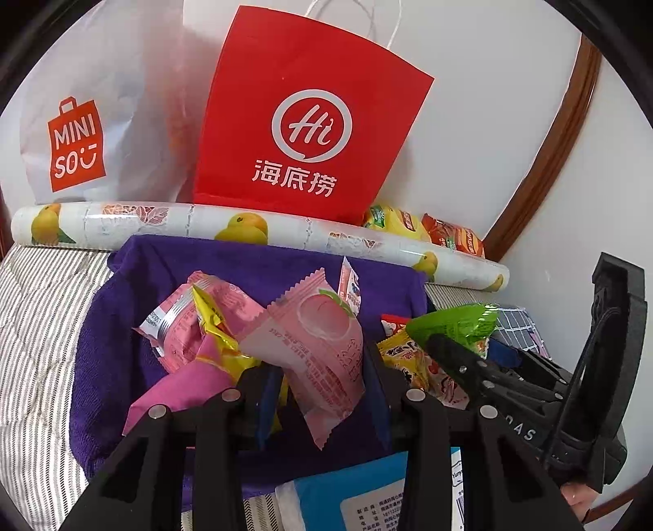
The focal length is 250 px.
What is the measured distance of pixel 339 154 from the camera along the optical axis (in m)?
0.25

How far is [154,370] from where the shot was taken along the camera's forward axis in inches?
5.75

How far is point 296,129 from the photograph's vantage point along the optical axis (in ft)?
0.73

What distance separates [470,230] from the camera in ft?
1.67

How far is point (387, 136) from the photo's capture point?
246mm

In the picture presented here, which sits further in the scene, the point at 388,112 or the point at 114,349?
the point at 388,112

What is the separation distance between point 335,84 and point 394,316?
10.03 inches

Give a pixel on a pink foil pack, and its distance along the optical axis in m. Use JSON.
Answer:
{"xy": [184, 322], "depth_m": 0.144}

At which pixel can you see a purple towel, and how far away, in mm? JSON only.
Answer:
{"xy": [261, 269], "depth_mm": 248}

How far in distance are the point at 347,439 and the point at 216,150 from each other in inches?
11.70

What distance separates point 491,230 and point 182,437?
75.0cm

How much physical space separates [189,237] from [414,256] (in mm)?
274

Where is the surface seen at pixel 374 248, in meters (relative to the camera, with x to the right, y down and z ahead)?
(0.063, -0.042, 0.295)

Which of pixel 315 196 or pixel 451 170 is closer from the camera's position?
pixel 315 196

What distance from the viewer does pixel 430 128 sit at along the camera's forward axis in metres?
0.35

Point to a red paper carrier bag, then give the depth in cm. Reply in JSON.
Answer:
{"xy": [306, 122], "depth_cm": 21.9}

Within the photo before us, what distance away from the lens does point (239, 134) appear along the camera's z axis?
0.704 feet

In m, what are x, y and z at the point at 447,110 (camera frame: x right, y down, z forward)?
(0.220, -0.304, 0.324)

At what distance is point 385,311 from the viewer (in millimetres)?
279

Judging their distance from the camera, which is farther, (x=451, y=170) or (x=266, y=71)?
(x=451, y=170)
